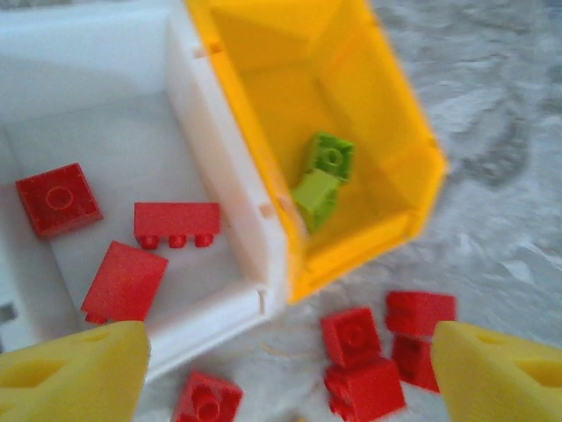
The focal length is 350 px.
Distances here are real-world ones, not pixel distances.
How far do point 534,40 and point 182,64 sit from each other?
0.449 meters

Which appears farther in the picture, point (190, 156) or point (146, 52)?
point (190, 156)

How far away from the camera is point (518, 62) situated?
0.397 m

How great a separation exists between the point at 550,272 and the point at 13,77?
1.490 feet

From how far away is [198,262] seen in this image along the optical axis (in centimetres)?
22.8

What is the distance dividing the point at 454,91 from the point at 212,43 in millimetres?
274

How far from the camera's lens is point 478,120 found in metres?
0.353

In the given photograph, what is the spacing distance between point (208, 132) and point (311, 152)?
0.091m

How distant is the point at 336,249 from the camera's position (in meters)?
0.217

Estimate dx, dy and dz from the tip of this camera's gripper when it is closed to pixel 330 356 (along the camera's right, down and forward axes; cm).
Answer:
(3.0, 6.6, 14.7)

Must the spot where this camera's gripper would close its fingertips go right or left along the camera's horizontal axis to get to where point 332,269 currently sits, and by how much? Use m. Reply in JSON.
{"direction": "right", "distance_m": 0.029}

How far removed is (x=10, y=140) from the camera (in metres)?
0.202

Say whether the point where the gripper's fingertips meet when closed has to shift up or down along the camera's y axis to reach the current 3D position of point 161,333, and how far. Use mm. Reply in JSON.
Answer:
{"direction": "down", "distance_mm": 27}

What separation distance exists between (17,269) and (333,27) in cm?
23.9

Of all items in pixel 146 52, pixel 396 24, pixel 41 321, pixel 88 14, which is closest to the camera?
pixel 41 321

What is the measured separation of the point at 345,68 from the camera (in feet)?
0.834

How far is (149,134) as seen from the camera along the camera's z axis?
235mm

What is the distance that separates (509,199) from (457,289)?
120 mm

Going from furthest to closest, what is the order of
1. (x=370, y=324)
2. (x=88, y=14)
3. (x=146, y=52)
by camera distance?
(x=370, y=324) → (x=146, y=52) → (x=88, y=14)

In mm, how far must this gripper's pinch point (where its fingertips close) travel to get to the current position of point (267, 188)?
93

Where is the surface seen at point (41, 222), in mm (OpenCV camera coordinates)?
(-130, 6, 182)

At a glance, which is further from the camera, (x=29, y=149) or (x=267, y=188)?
(x=29, y=149)

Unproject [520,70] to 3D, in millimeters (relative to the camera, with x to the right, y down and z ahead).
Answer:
(273, -163, 396)

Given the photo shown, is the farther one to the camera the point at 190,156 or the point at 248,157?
the point at 190,156

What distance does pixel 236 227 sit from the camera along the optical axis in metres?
0.206

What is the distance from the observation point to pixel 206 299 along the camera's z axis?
8.27 inches

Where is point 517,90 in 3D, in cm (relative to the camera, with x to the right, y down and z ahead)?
(26.4, -13.8, 38.6)
